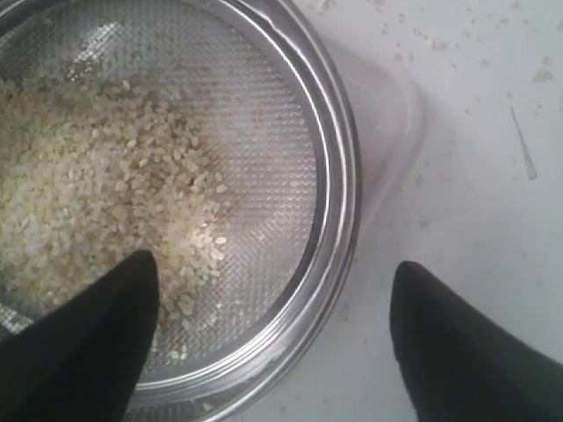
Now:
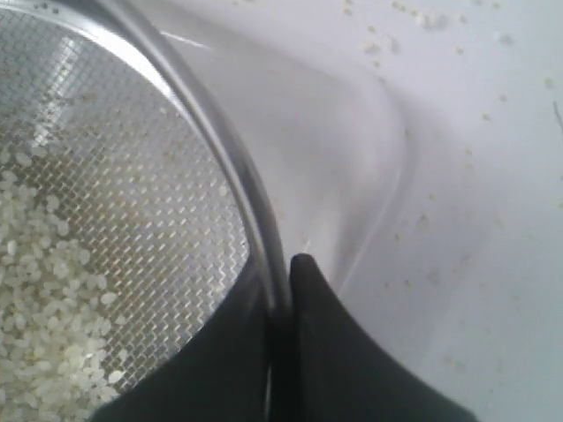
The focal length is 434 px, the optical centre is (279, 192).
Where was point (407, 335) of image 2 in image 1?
[399, 256]
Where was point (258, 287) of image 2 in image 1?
moved
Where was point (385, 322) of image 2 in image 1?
[385, 246]
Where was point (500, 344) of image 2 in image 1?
[462, 270]
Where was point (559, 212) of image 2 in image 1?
[509, 180]
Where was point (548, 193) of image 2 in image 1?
[503, 167]
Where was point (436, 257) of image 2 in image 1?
[424, 203]
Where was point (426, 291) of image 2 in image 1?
[415, 227]
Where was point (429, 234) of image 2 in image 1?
[422, 186]
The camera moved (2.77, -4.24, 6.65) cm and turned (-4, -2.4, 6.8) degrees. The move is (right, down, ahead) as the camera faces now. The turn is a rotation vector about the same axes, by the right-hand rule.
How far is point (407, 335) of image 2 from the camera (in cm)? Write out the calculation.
Match in image 1: (399, 256)
Lens distortion: small
Without the rotation = (399, 256) rotated by (4, 2.4, -6.8) degrees = (423, 210)
Shift in y = 210 - 335 = -125 px
Pixels from centre = 210 - 192 = 18 px
Depth = (focal length * move down - pixels from centre * move ahead) / shift = (434 * (-4.24) - 18 * 6.65) / (-125) = (-1840.16 - 119.7) / (-125) = -1959.86 / (-125) = 15.7 cm
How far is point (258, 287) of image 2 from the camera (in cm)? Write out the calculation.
Match in image 1: it moved, so can't triangulate
Estimated depth: about 9.2 cm
